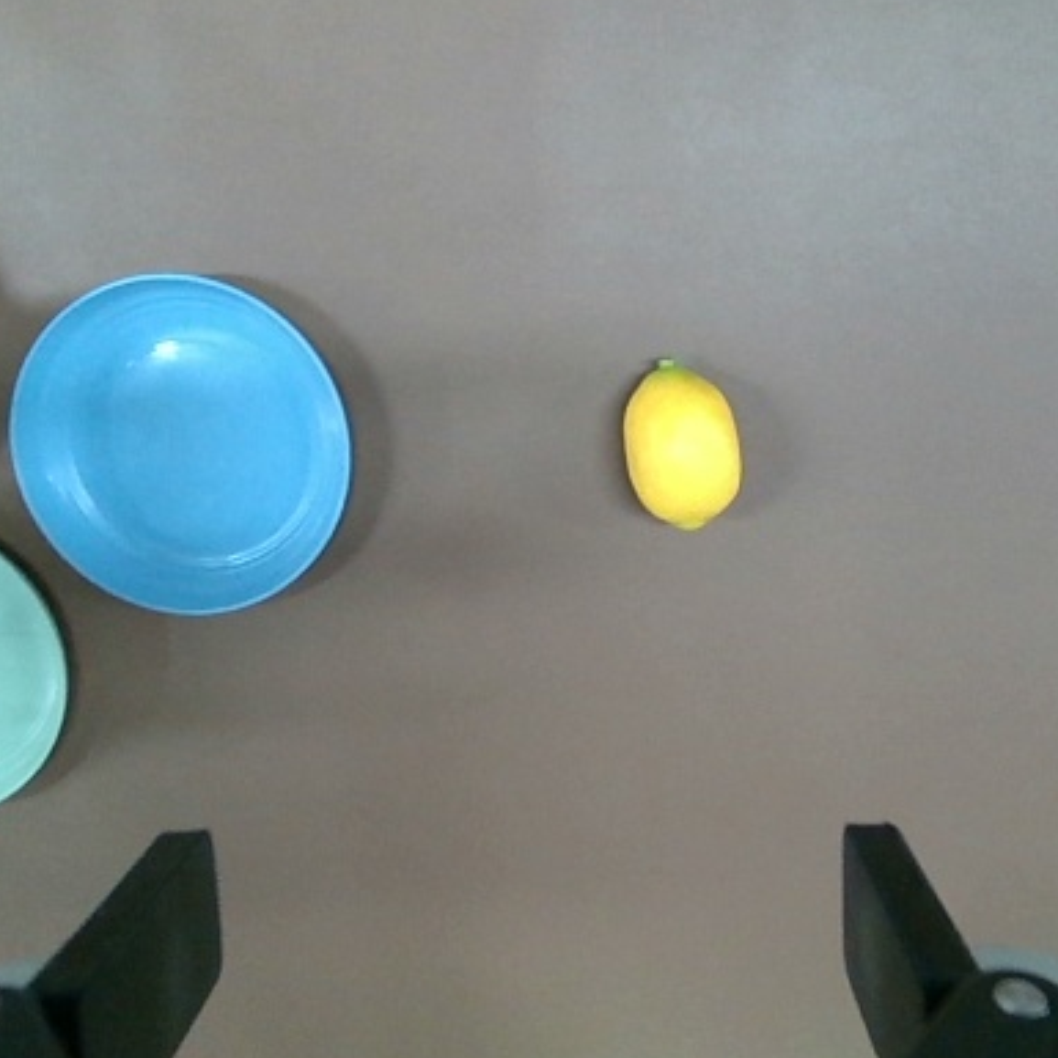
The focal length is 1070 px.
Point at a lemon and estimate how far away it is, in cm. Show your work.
Pixel: (680, 424)
Edges: (682, 366), (682, 526)
Size in pixels = 526 - 366 = 160 px
Actual size ≈ 8.5 cm
Distance = focal length * actual size / size in pixels = 1070 * 8.5 / 160 = 56.8 cm
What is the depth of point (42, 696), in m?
0.649
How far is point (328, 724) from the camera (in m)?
0.658
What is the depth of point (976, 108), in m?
0.567
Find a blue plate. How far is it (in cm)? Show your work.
Pixel: (177, 416)
Edges: (12, 445), (350, 445)
Size in pixels = 350 - 12 = 338 px
Actual size ≈ 19.6 cm
Distance = focal length * actual size / size in pixels = 1070 * 19.6 / 338 = 62.0 cm
